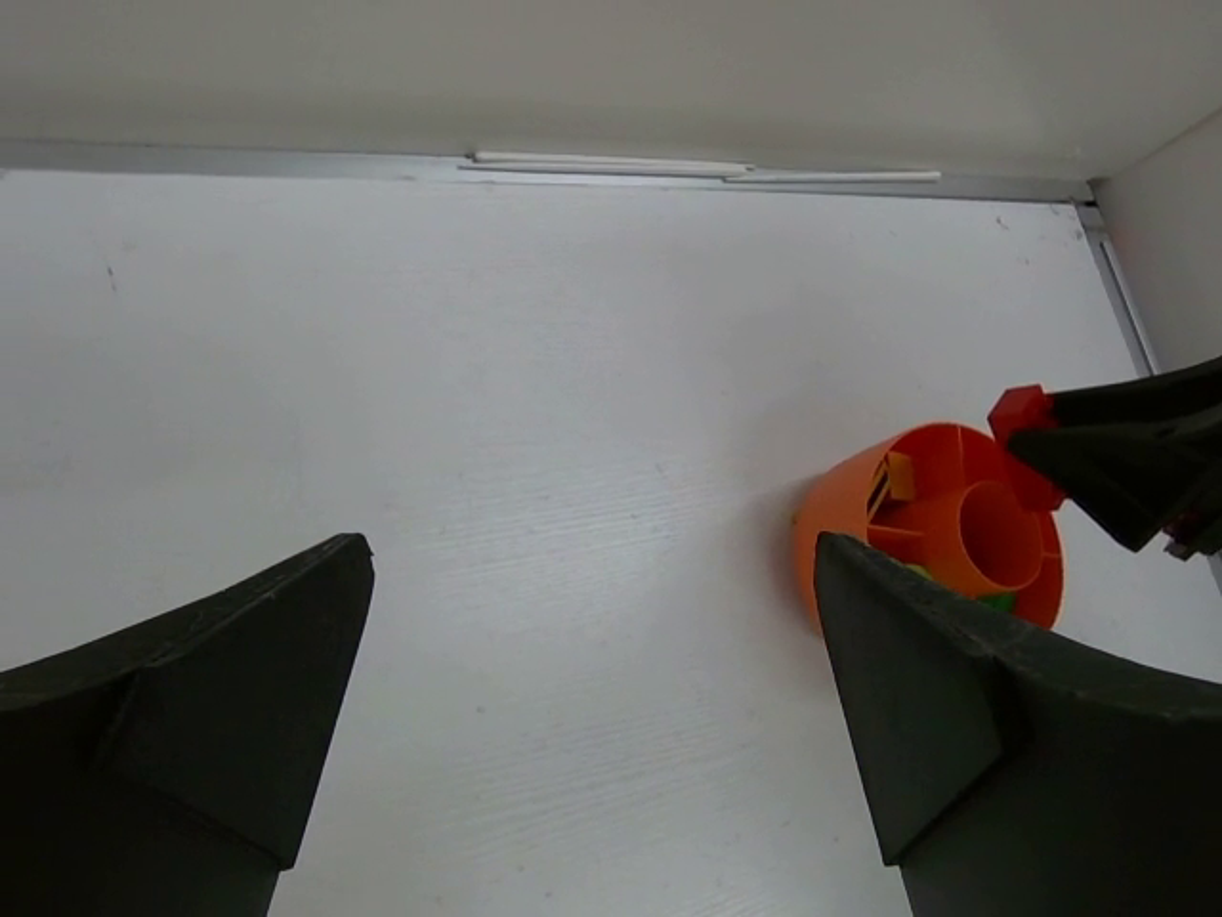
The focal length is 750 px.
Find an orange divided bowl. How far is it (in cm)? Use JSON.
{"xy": [927, 497], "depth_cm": 46.1}
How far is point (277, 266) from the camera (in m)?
0.438
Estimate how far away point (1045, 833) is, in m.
0.071
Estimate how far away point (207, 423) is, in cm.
40.1
